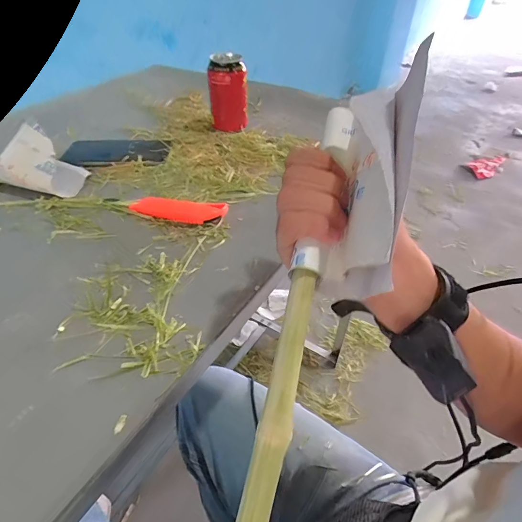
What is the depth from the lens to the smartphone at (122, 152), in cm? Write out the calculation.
Edge pixels: (61, 155), (169, 152)
True span across the line of sight ≈ 16.7 cm
Apparent span = √((169 - 61)² + (155 - 152)²) = 108 px
Focal length ≈ 360 px
Depth = focal length · true span / apparent span = 360 · 16.7 / 108 = 55.7 cm
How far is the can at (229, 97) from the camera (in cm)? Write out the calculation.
Edge pixels: (227, 52), (230, 132)
True span across the line of sight ≈ 13.3 cm
Apparent span = √((230 - 227)² + (132 - 52)²) = 80 px
Depth = focal length · true span / apparent span = 360 · 13.3 / 80 = 59.9 cm
